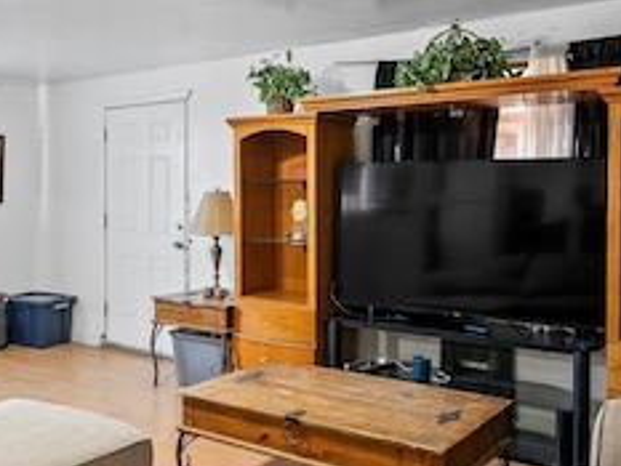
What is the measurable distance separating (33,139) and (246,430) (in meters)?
4.47

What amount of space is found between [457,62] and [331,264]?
1.39m

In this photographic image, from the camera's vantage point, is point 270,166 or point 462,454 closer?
point 462,454

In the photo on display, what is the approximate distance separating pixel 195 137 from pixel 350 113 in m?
1.54

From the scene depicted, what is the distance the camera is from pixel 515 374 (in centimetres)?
424

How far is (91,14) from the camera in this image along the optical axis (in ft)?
12.9

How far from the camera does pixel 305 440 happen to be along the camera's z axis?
9.62ft

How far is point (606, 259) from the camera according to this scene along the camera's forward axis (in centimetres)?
372

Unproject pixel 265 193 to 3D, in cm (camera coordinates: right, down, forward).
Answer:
(-32, -28, 500)

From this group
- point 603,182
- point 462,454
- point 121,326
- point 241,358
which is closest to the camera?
point 462,454

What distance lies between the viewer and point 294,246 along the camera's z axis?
502 centimetres

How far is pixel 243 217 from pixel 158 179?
1.30m

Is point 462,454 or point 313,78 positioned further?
point 313,78

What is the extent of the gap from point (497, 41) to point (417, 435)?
2127 mm

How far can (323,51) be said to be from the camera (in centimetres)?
489

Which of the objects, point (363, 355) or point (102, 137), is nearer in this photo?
point (363, 355)

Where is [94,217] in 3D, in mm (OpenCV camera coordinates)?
(-1850, -147, 6273)

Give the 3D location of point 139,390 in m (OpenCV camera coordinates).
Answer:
(-1.15, 1.03, 5.00)

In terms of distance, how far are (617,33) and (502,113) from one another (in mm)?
672

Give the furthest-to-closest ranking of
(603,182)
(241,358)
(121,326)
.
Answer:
(121,326)
(241,358)
(603,182)

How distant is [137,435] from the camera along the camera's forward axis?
252 cm

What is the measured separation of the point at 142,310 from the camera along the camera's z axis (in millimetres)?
6010

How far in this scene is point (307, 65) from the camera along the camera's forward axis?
4.95 meters
